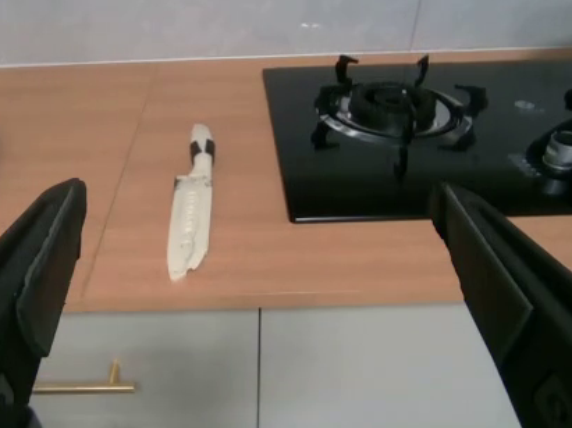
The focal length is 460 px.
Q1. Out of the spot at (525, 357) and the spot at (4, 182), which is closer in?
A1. In the depth comparison of the spot at (525, 357) and the spot at (4, 182), the closer one is the spot at (525, 357).

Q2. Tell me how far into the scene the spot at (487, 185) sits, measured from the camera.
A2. Along the camera's viewing axis, the spot at (487, 185) is 546 mm out.

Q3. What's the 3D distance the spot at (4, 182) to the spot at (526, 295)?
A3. The estimated distance from the spot at (526, 295) to the spot at (4, 182) is 544 mm.

